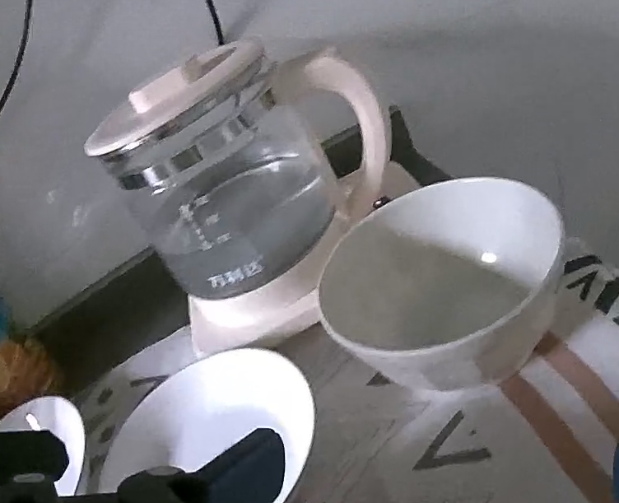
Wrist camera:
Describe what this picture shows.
A tilted view of a patterned surface against a grey wall, with white bowls and a pale pink and glass appliance holding clear liquid, and dark gripper parts at the bottom edge.
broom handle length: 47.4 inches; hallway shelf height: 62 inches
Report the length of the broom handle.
47.4 inches
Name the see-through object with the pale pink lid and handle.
a glass electric kettle
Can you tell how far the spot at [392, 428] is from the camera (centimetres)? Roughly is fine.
37
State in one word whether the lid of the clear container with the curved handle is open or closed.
Closed
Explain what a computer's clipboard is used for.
It temporarily holds copied or cut data so that it can be pasted somewhere else.
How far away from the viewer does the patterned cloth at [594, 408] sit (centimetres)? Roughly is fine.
31
